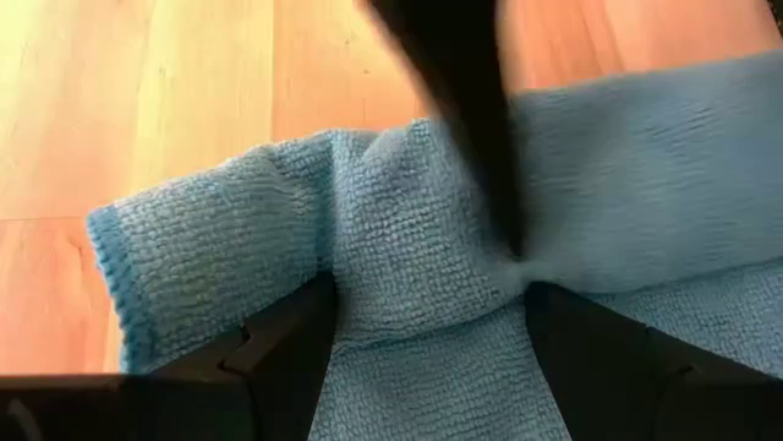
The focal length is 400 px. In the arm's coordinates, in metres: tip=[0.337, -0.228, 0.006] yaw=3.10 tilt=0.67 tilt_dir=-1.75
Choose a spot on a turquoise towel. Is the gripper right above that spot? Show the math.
Turquoise towel: pixel (422, 282)
Spot straight below the gripper: (431, 293)
Gap right in the picture ≈ -0.004 m
Gap up in the picture ≈ 0.001 m
Picture right, in the arm's axes = (cos(yaw), sin(yaw)) = (cos(3.10), sin(3.10)) = (-0.999, 0.042)
Picture up, in the arm's axes = (-sin(yaw), cos(yaw)) = (-0.042, -0.999)
Move = gap right × picture right + gap up × picture up = -0.004 × (-0.999, 0.042) + 0.001 × (-0.042, -0.999) = (0.004, -0.001) m
Target = tip + move = (0.337, -0.228) + (0.004, -0.001) = (0.341, -0.229) m
Length of the move = √(0.004² + (-0.001)²) = 0.004 m
Lined up (within 0.02 m)? 0.004 < 0.02, so yes
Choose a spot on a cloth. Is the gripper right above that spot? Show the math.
Cloth: pixel (520, 259)
Spot straight below the gripper: (431, 293)
Gap right in the picture ≈ 0.022 m
Gap up in the picture ≈ 0.008 m
Picture right, in the arm's axes = (cos(yaw), sin(yaw)) = (cos(3.10), sin(3.10)) = (-0.999, 0.042)
Picture up, in the arm's axes = (-sin(yaw), cos(yaw)) = (-0.042, -0.999)
Move = gap right × picture right + gap up × picture up = 0.022 × (-0.999, 0.042) + 0.008 × (-0.042, -0.999) = (-0.022, -0.007) m
Target = tip + move = (0.337, -0.228) + (-0.022, -0.007) = (0.315, -0.235) m
Length of the move = √((-0.022)² + (-0.007)²) = 0.023 m
Lined up (within 0.02 m)? 0.023 ≥ 0.02, so no
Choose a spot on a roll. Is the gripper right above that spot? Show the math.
Roll: pixel (160, 282)
Spot straight below the gripper: (431, 293)
Gap right in the picture ≈ -0.064 m
Gap up in the picture ≈ -0.001 m
Picture right, in the arm's axes = (cos(yaw), sin(yaw)) = (cos(3.10), sin(3.10)) = (-0.999, 0.042)
Picture up, in the arm's axes = (-sin(yaw), cos(yaw)) = (-0.042, -0.999)
Move = gap right × picture right + gap up × picture up = -0.064 × (-0.999, 0.042) + (-0.001) × (-0.042, -0.999) = (0.064, -0.002) m
Target = tip + move = (0.337, -0.228) + (0.064, -0.002) = (0.401, -0.230) m
Length of the move = √(0.064² + (-0.002)²) = 0.064 m
Lined up (within 0.02 m)? 0.064 ≥ 0.02, so no
